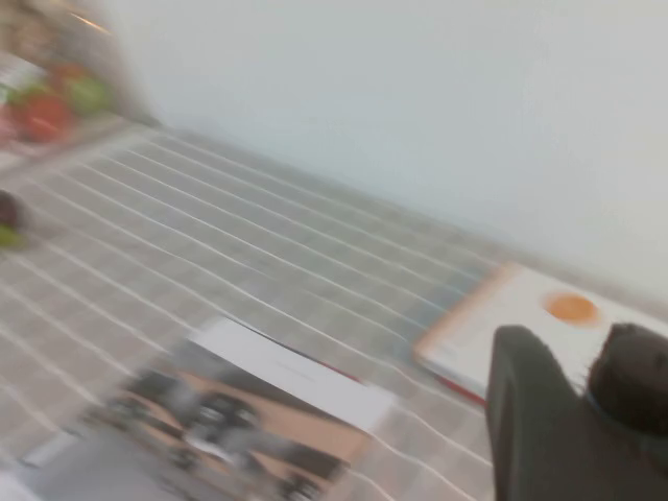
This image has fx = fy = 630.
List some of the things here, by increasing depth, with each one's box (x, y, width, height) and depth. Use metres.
1. magazine: [0, 318, 395, 183]; 0.541 m
2. magazine: [414, 263, 254, 139]; 0.609 m
3. green apple: [7, 79, 48, 27]; 0.986 m
4. red apple: [15, 93, 58, 50]; 1.018 m
5. red apple: [50, 63, 41, 29]; 1.043 m
6. green apple: [64, 76, 47, 40]; 1.077 m

